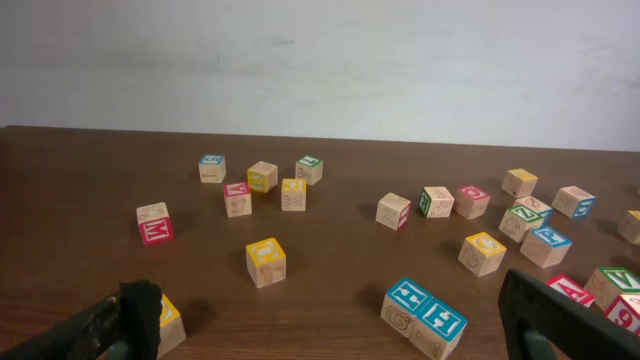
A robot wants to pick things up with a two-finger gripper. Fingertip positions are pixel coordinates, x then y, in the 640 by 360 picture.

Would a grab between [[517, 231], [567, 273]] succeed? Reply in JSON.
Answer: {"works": false, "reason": "blocked"}

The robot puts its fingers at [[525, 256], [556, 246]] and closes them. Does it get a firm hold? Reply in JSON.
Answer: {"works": true}

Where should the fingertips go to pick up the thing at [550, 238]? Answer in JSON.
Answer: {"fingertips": [[516, 242], [554, 268]]}

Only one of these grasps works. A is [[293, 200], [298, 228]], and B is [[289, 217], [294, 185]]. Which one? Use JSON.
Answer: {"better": "B", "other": "finger_hits_object"}

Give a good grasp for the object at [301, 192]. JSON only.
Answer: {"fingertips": [[274, 199], [313, 200]]}

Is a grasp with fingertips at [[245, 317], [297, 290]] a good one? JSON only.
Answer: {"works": false, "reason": "misses"}

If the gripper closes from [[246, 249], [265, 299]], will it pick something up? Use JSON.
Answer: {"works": true}

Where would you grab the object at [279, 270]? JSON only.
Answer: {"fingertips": [[240, 277], [290, 261]]}

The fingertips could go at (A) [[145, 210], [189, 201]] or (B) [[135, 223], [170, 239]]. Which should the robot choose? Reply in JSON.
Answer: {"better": "B", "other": "misses"}

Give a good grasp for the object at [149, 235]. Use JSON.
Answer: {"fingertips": [[131, 235], [179, 223]]}

